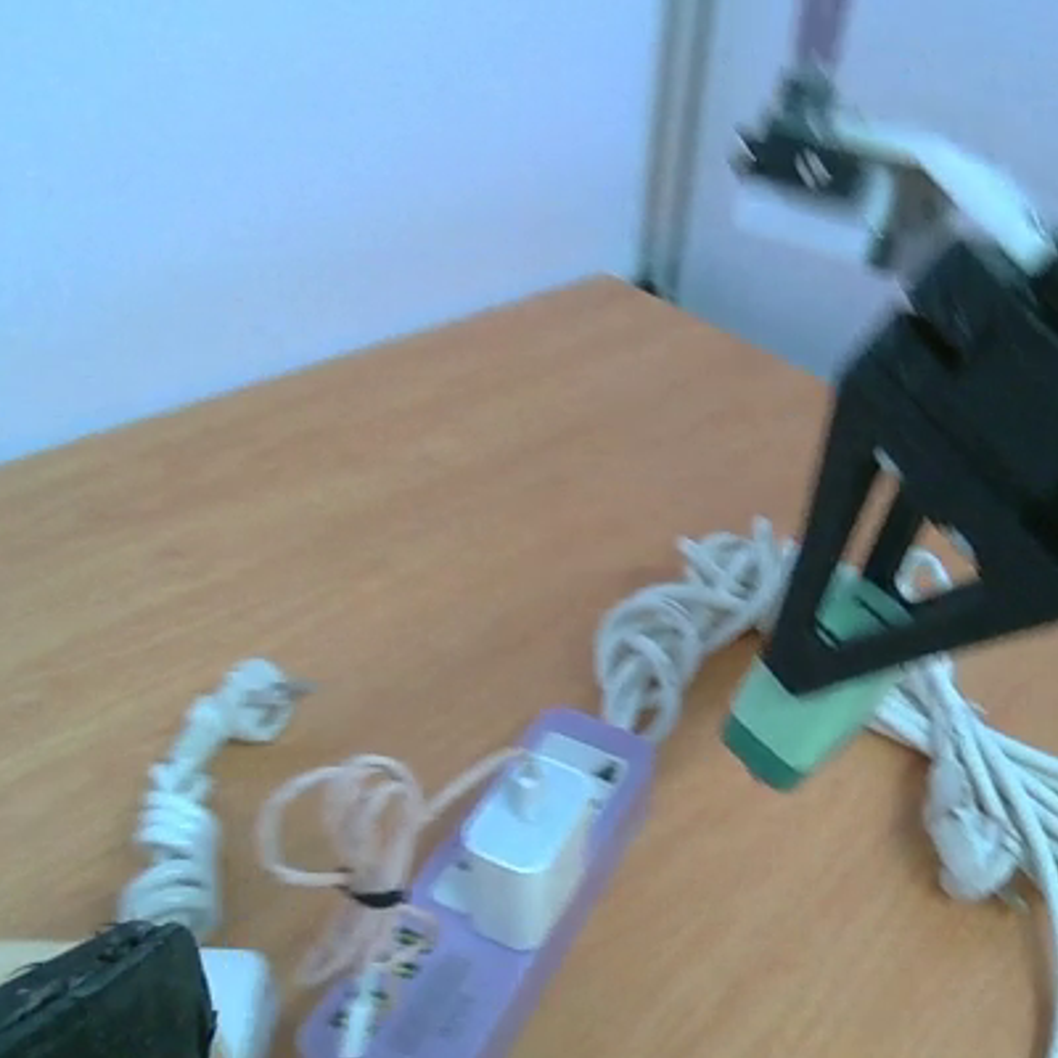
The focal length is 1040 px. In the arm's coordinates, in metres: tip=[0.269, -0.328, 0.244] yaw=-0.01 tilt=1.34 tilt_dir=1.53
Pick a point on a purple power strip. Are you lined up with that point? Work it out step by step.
Purple power strip: pixel (480, 948)
Spot straight below the gripper: below the image
Error right in the image: about -0.039 m
Error up in the image: about 0.131 m
Image right, in the arm's axes = (cos(yaw), sin(yaw)) = (cos(-0.01), sin(-0.01)) = (1.000, -0.010)
Image up, in the arm's axes = (-sin(yaw), cos(yaw)) = (0.010, 1.000)
Move = error right * image right + error up * image up = -0.039 * (1.000, -0.010) + 0.131 * (0.010, 1.000) = (-0.038, 0.131) m
New position = tip + move = (0.269, -0.328) + (-0.038, 0.131) = (0.231, -0.197) m
Distance to move = sqrt((-0.038)^2 + 0.131^2) = 0.136 m
Lined up (within 0.02 m)? 0.136 >= 0.02, so no
